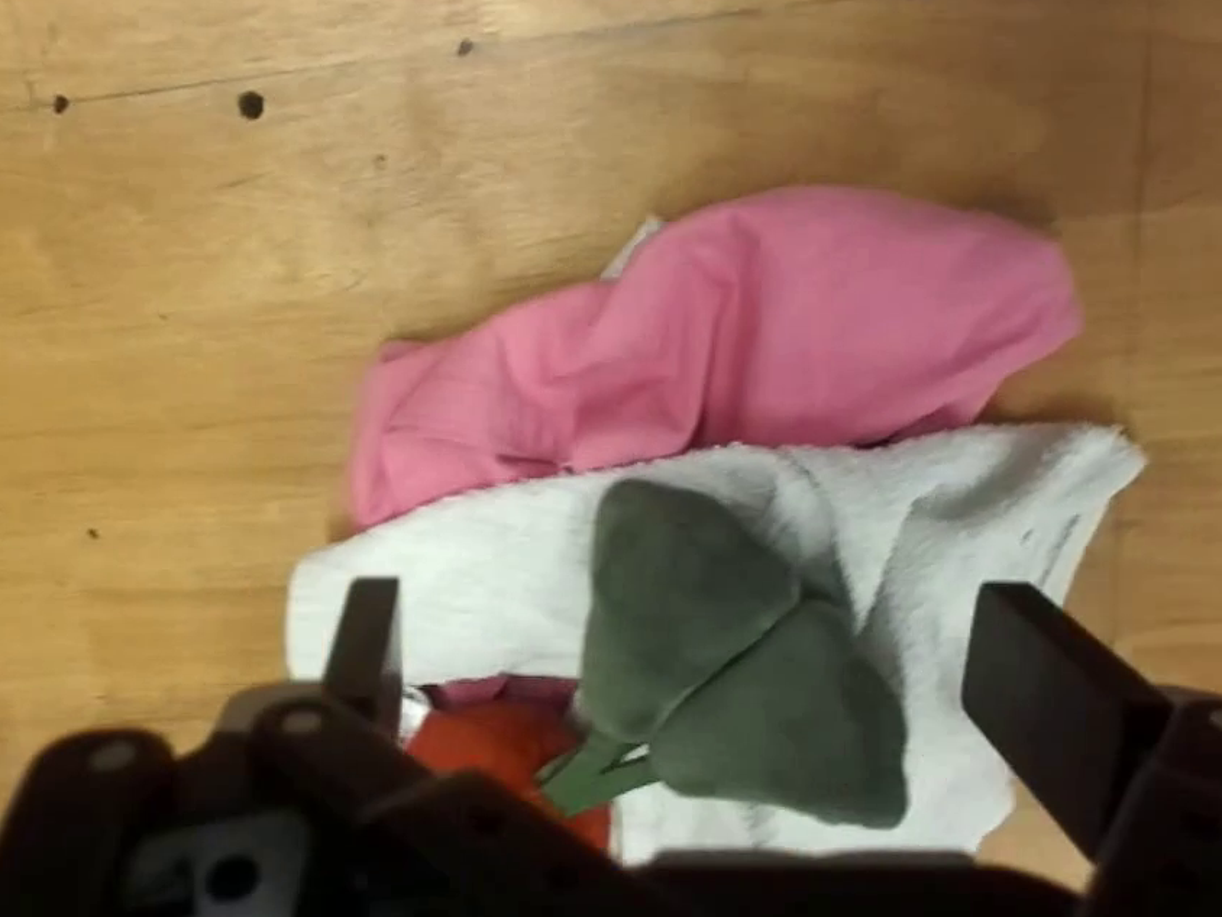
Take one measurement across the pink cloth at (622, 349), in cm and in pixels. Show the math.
Actual span ≈ 22.5 cm
Endpoints: (362, 393), (1070, 275)
Apparent span = sqrt((1070 - 362)^2 + (393 - 275)^2) = 718 px
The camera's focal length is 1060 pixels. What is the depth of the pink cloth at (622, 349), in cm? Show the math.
Depth = focal length * actual span / apparent span = 1060 * 22.5 / 718 = 33.2 cm
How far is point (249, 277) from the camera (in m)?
0.389
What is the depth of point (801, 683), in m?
0.305
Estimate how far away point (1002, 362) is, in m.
0.327
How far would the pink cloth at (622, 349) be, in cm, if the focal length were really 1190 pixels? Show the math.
Depth = focal length * actual span / apparent span = 1190 * 22.5 / 718 = 37.3 cm
